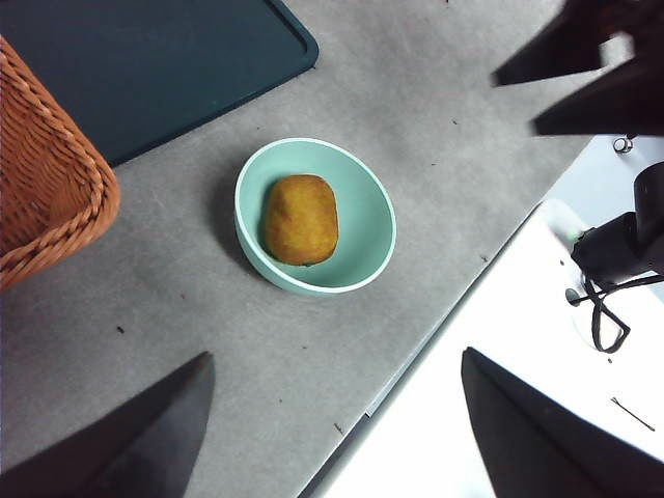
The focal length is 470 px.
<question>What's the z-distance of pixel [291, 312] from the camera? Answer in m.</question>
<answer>~0.351 m</answer>
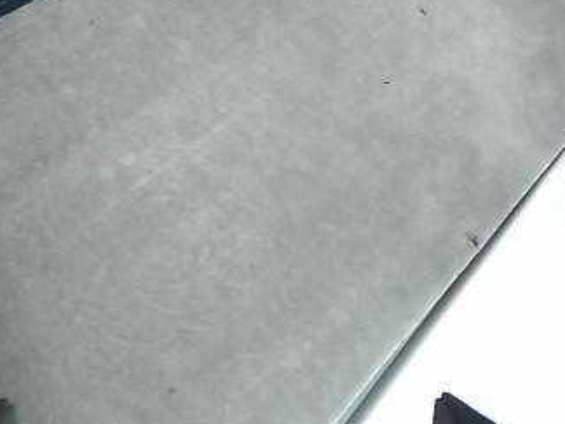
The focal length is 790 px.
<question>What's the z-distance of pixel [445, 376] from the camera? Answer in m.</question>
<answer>~0.412 m</answer>
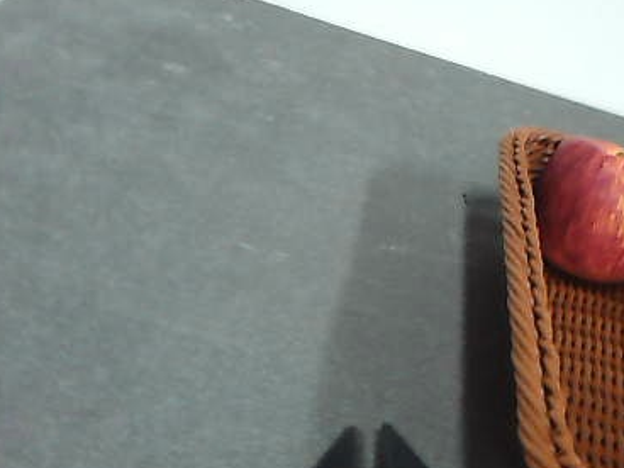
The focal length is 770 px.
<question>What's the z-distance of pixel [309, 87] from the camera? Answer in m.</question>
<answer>~0.580 m</answer>
